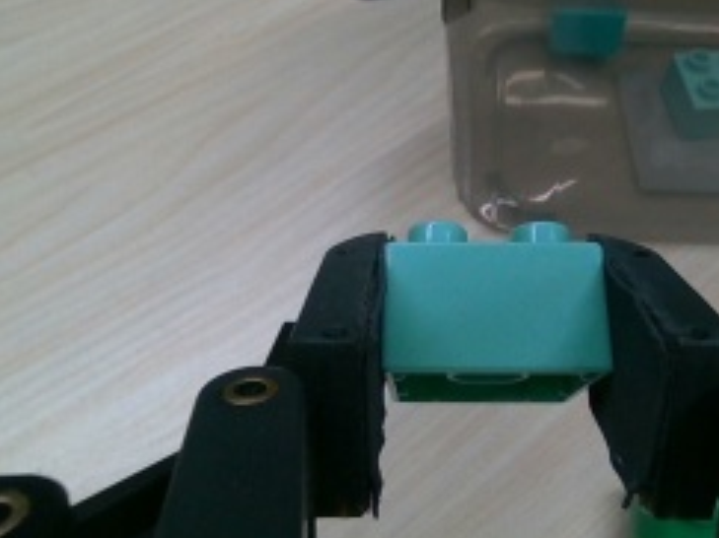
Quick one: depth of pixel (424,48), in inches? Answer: 11.9 in.
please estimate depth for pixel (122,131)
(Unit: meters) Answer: 0.292 m.
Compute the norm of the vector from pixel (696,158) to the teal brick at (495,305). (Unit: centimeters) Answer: 12.8 cm.
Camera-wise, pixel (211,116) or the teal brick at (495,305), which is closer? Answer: The teal brick at (495,305).
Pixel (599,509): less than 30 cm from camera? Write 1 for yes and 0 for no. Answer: 1
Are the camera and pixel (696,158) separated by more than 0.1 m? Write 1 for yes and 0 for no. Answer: 1
